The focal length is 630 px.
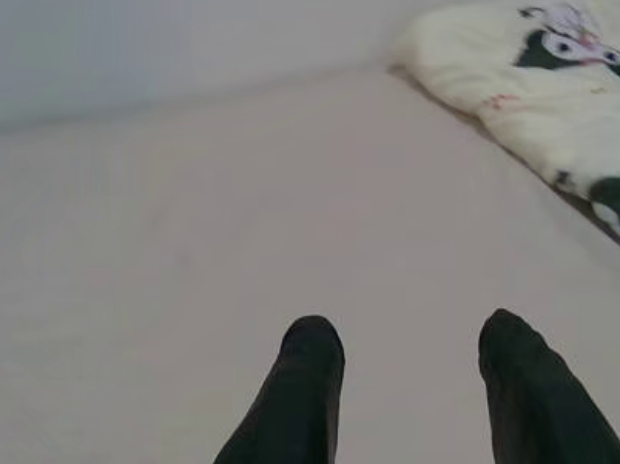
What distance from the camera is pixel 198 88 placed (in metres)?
0.93

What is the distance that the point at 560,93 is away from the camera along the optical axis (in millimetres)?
780

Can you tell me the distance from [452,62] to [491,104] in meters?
0.11

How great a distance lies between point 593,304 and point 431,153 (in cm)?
30.0

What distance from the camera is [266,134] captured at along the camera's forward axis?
0.84m

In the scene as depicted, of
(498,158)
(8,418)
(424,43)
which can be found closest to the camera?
(8,418)

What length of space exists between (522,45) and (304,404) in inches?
35.72

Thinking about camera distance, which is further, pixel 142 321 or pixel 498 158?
pixel 498 158

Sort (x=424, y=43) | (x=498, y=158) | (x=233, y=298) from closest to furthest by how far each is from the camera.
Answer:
(x=233, y=298) → (x=498, y=158) → (x=424, y=43)

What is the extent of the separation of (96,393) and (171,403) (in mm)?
66

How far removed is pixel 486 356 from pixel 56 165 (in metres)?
0.81

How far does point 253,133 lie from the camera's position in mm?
845

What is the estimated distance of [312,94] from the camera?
917 millimetres

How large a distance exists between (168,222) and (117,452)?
29.0 cm

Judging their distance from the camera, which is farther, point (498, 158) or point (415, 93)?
point (415, 93)

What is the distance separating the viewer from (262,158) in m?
0.80

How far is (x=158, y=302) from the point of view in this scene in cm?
61.2

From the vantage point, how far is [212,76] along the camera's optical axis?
921 mm

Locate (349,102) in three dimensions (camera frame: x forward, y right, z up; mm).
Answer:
(896, 57, 185)

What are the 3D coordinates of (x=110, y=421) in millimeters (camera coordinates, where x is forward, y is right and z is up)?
(508, -158, -150)

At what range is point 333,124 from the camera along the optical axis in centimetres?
85.3

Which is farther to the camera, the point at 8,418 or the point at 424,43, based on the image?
the point at 424,43

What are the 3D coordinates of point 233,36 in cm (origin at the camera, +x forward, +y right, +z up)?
(89.9, -10.6, 27.7)
